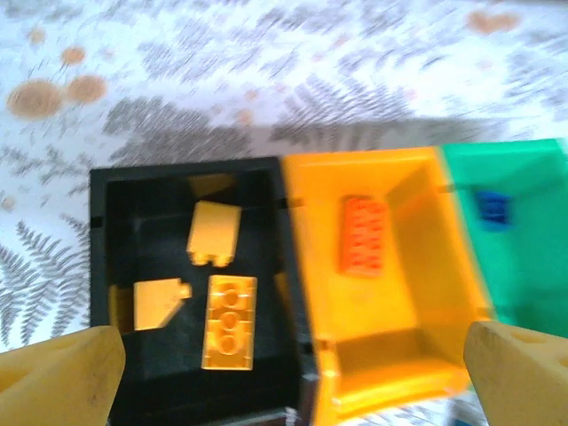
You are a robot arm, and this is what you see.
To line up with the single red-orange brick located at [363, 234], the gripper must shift right.
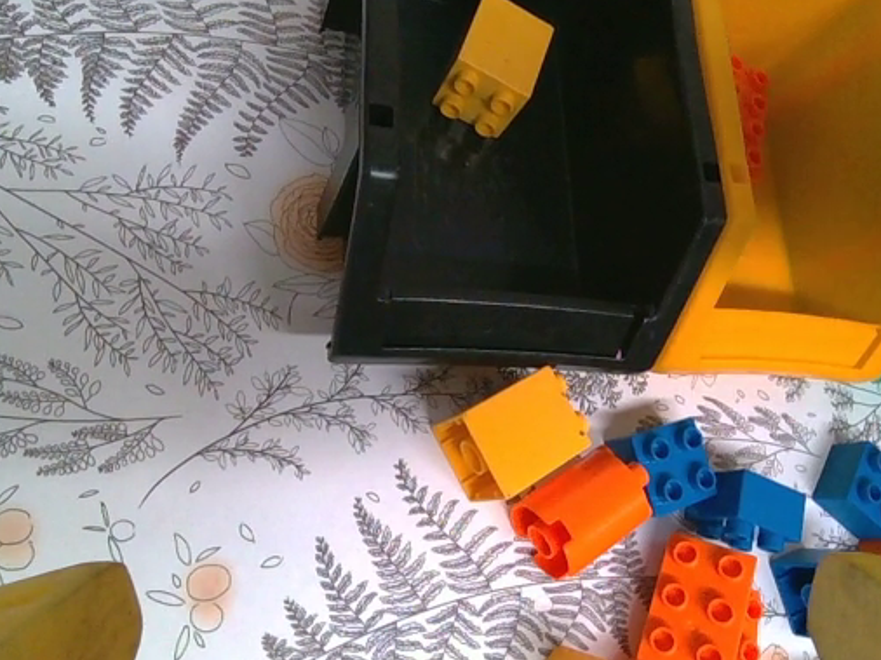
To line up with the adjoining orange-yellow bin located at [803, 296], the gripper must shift right.
